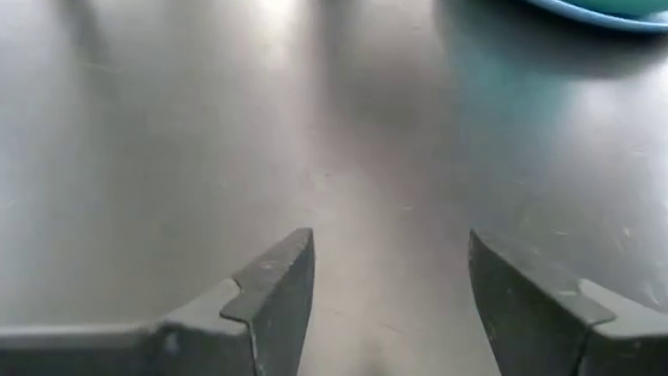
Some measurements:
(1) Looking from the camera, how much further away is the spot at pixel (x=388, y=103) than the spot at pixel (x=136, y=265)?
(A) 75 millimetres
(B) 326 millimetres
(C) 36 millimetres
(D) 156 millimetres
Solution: (A) 75 millimetres
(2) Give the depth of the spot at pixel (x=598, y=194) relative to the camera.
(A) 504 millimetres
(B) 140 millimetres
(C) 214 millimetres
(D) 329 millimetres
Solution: (C) 214 millimetres
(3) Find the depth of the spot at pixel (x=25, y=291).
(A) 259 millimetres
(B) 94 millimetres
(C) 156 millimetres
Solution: (C) 156 millimetres
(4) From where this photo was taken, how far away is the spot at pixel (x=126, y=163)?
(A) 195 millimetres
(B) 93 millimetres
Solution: (A) 195 millimetres
